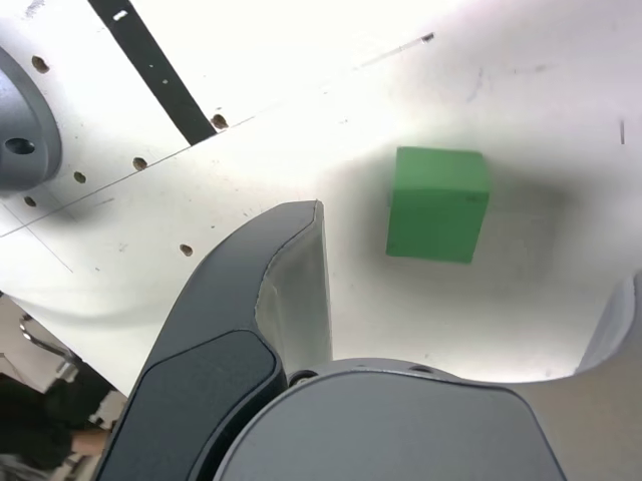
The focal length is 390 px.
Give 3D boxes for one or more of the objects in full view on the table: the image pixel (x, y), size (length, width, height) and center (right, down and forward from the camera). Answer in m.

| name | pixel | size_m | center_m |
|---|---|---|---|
| green cube | [440, 198] | [0.040, 0.038, 0.041] | [0.055, -0.020, 0.188] |

